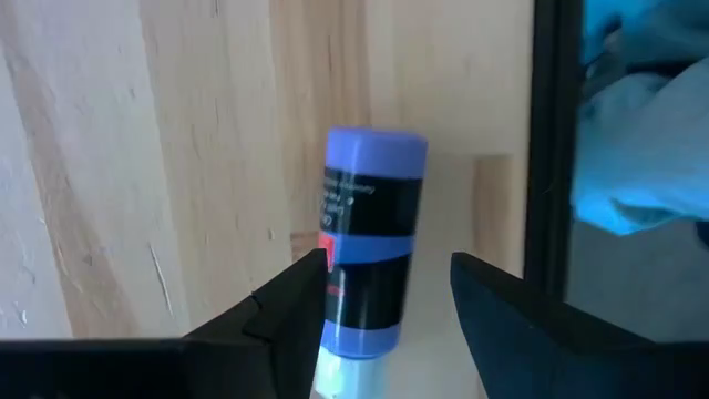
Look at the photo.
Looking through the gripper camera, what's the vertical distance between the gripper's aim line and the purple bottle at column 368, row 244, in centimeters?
0.5 up
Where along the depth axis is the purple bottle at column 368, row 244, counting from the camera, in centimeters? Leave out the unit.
11.2
